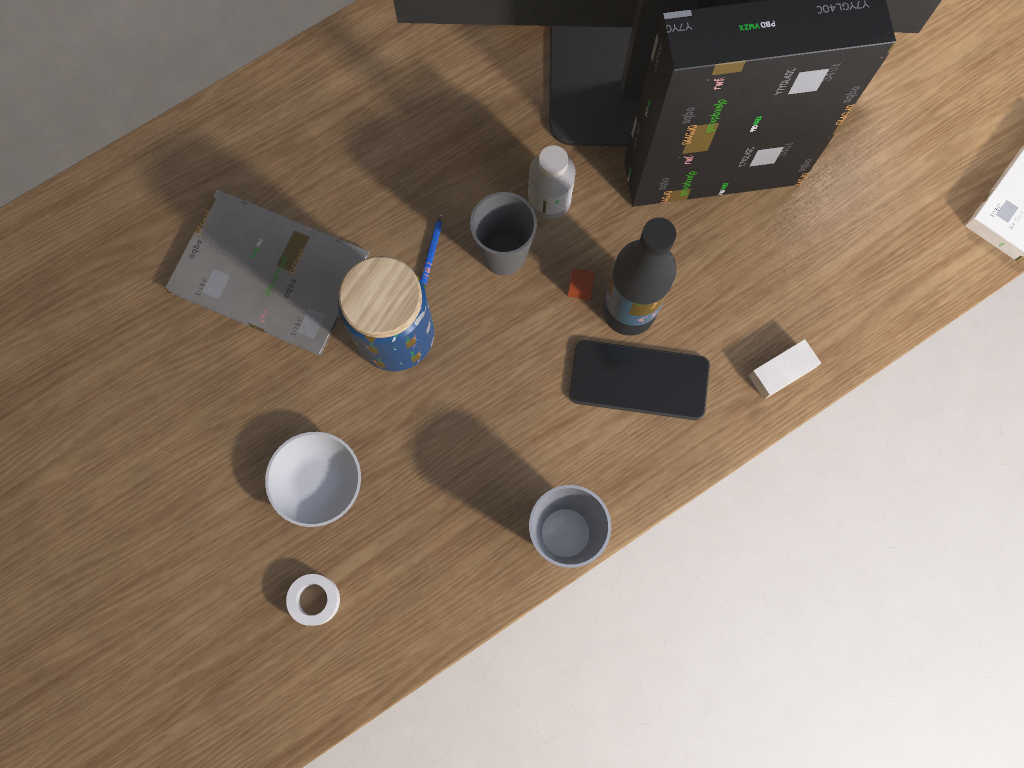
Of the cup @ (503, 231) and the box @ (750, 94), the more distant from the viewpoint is the cup.
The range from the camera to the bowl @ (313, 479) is 1.10m.
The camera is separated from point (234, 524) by 1.09m.
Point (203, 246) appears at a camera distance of 1.15m.
